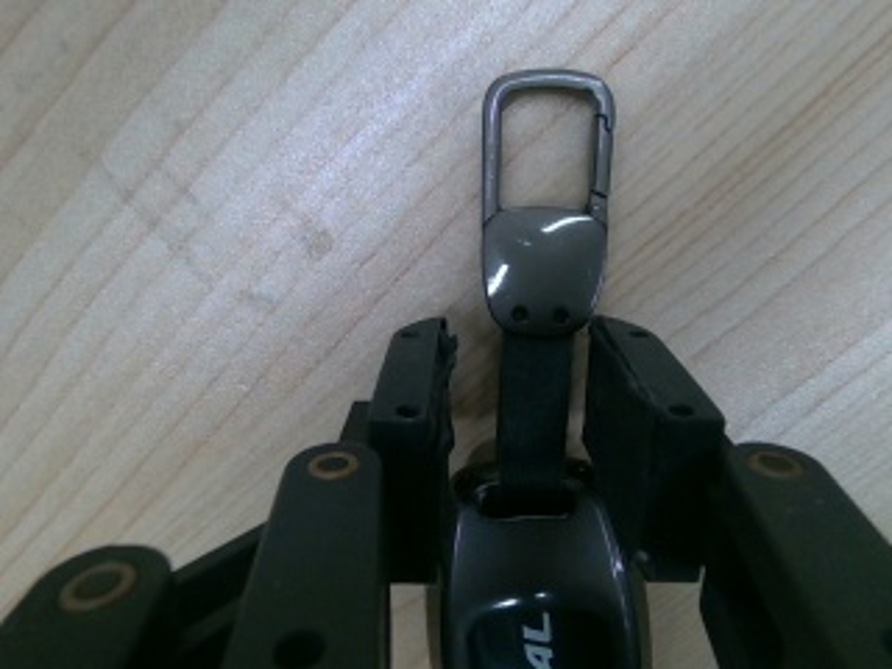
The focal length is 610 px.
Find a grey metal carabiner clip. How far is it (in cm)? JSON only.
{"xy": [542, 241], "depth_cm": 9.8}
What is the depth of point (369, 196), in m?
0.11
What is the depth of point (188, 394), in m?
0.12
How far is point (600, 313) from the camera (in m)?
0.11
